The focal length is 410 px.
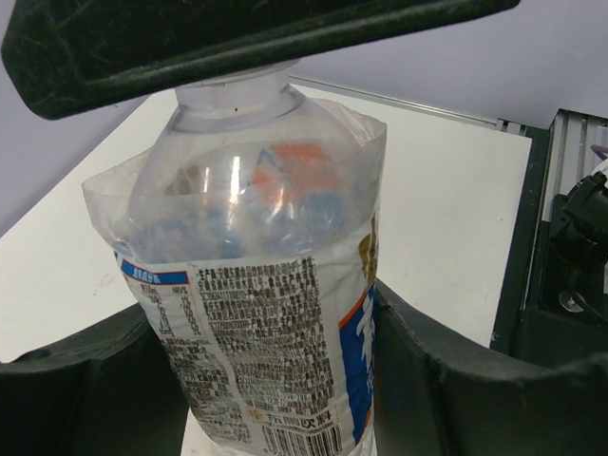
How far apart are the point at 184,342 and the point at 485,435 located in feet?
0.20

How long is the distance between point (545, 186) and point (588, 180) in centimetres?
19.2

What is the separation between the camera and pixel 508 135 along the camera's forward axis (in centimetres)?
70.4

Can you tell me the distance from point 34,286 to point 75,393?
0.61m

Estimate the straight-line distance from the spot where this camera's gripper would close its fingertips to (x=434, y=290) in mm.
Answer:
427

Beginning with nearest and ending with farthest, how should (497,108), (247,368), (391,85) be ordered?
(247,368), (497,108), (391,85)

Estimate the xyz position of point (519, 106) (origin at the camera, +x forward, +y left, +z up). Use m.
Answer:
(0.741, -0.385, 0.217)

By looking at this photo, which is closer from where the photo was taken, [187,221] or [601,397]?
[601,397]

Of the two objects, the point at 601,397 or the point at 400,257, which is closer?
the point at 601,397

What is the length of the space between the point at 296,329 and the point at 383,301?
36 millimetres

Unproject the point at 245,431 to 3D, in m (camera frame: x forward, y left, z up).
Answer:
(0.103, 0.015, -0.052)

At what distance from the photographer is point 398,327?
0.305 ft

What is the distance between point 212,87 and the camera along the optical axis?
7.8 centimetres

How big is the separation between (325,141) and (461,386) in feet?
0.17

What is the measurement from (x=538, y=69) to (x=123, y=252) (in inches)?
30.74

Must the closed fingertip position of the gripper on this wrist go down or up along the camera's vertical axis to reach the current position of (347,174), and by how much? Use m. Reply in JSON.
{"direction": "up", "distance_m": 0.029}

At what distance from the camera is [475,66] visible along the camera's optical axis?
720 millimetres

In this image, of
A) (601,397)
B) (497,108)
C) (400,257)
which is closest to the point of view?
(601,397)

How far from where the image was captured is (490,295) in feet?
1.72

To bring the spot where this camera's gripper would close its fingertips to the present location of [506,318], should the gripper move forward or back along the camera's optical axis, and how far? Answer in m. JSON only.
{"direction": "forward", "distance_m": 0.358}

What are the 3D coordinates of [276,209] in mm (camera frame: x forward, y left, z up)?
(75, 5, 3)

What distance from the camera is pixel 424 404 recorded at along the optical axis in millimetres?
70

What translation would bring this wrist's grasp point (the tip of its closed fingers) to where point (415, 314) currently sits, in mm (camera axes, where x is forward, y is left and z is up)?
(-47, -36, -3)

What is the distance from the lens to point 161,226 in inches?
3.06

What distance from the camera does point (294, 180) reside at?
0.252 ft

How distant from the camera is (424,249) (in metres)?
0.57

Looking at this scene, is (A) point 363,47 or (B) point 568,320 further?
(A) point 363,47
